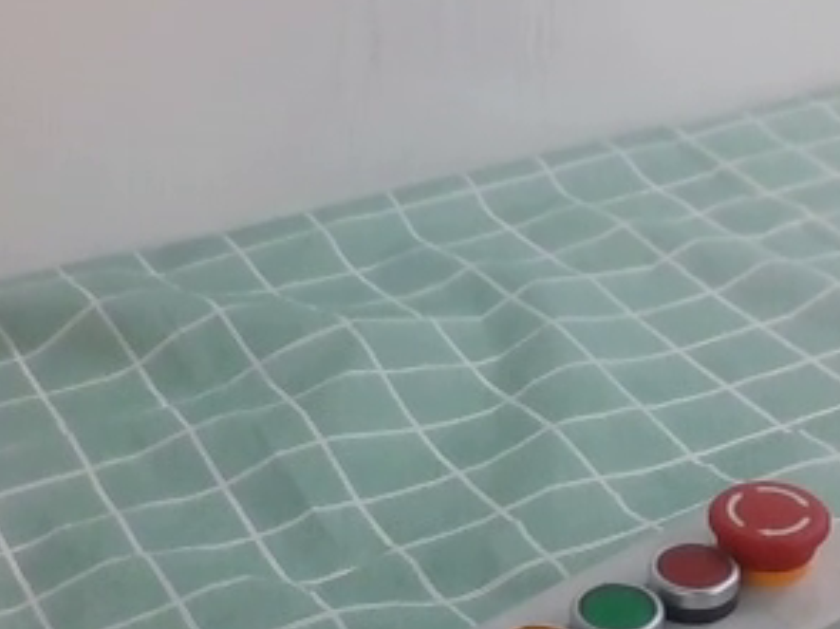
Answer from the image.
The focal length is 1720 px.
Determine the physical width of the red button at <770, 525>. Approximately 0.038 m.
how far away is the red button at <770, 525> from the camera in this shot I'd say 0.554 m.
